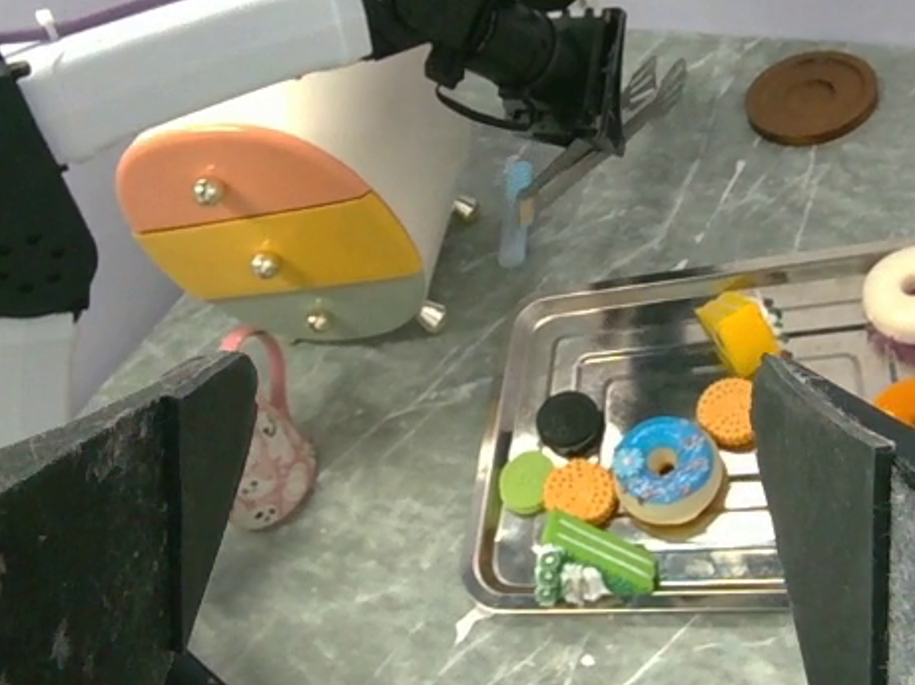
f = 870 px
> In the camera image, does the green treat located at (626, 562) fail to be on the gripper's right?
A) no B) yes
A
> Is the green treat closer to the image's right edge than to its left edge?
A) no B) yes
B
